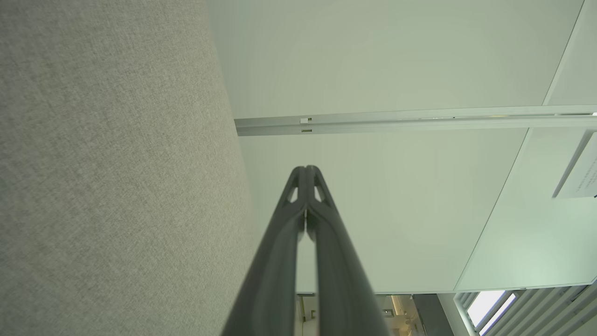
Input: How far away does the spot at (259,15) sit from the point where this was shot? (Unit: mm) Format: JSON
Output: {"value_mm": 579}
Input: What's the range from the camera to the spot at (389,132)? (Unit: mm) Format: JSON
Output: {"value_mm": 716}
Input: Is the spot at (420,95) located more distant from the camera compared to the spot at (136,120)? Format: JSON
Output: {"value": true}
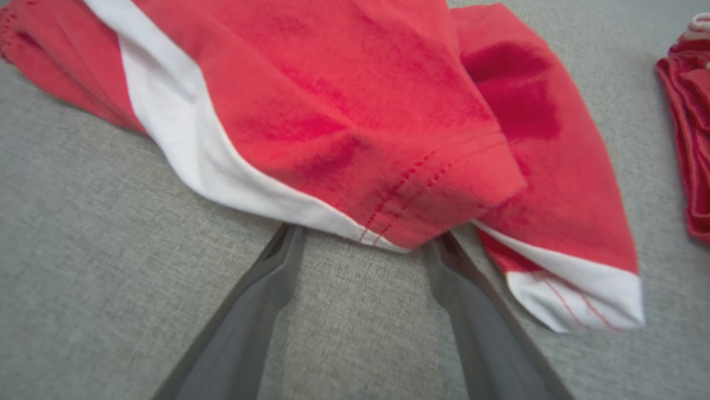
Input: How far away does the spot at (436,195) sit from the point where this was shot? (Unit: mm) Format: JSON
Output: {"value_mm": 74}
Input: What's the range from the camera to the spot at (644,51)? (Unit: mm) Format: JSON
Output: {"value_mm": 180}
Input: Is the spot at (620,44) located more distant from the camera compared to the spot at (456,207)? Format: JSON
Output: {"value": true}
